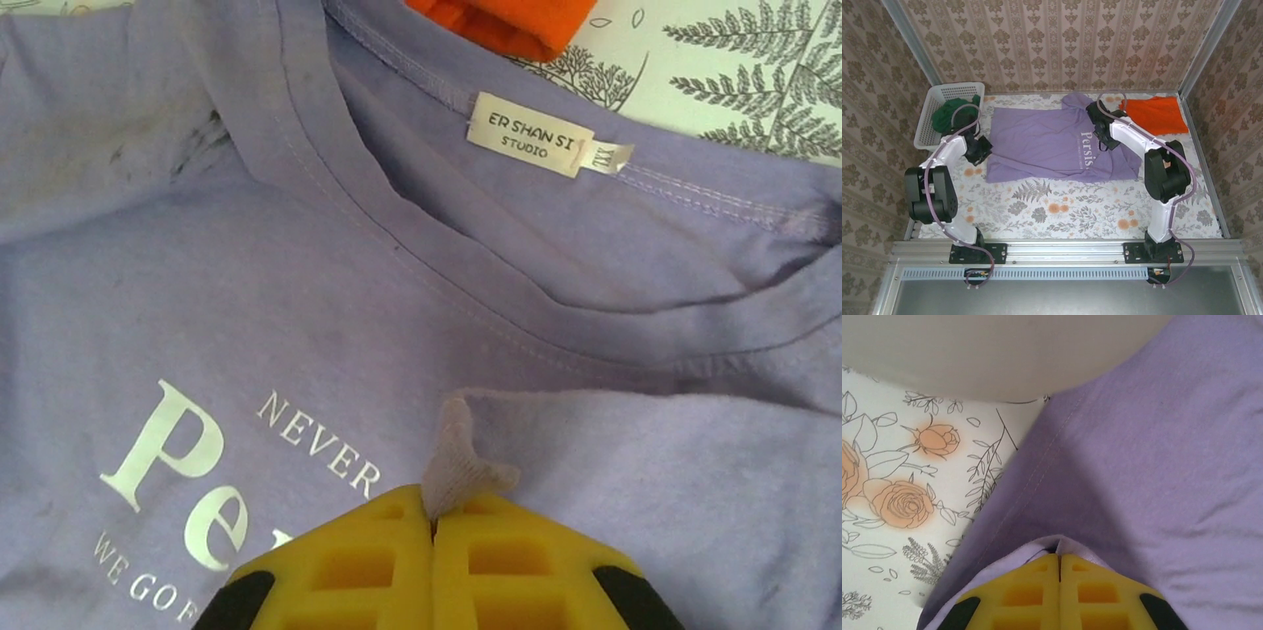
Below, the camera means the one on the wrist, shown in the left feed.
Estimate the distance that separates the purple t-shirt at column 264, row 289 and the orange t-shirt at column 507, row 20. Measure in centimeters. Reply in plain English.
Between the purple t-shirt at column 264, row 289 and the orange t-shirt at column 507, row 20, the distance is 12.3cm.
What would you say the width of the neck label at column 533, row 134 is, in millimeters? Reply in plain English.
The physical width of the neck label at column 533, row 134 comes out to 18mm.
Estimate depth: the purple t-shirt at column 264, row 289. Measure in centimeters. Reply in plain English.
The purple t-shirt at column 264, row 289 sits 19.0cm from the camera.
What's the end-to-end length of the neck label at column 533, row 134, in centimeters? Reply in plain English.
At full length, the neck label at column 533, row 134 measures close to 5.4cm.
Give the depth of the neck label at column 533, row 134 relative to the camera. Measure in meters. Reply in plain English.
The neck label at column 533, row 134 appears at a camera distance of 0.176m.
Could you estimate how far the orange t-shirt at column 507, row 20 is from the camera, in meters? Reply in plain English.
The range from the camera to the orange t-shirt at column 507, row 20 is 0.160m.
